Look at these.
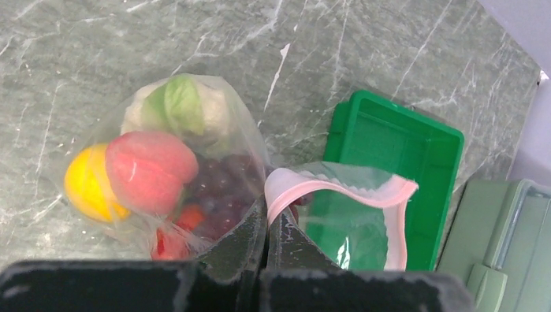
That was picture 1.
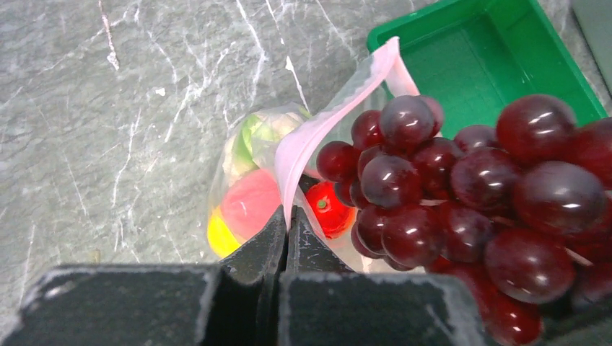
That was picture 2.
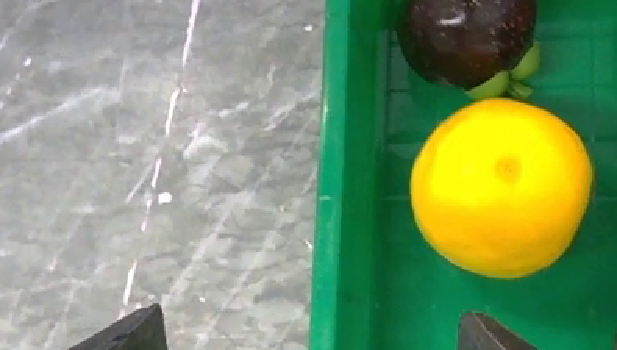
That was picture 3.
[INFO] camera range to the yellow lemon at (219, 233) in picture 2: 12.8 inches
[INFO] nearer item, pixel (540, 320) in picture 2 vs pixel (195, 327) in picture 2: Pixel (195, 327) in picture 2
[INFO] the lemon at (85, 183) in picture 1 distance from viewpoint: 12.4 inches
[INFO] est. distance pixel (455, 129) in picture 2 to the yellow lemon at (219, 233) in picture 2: 14.0 inches
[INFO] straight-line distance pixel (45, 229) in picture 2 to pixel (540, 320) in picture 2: 19.1 inches
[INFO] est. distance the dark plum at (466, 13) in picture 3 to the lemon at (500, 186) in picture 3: 3.2 inches
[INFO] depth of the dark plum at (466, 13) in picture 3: 11.7 inches
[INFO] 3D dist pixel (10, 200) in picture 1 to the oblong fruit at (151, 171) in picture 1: 7.3 inches
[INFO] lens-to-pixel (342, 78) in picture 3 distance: 11.9 inches
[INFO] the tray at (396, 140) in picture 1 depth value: 22.6 inches
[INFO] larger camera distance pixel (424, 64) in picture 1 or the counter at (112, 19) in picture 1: Pixel (424, 64) in picture 1
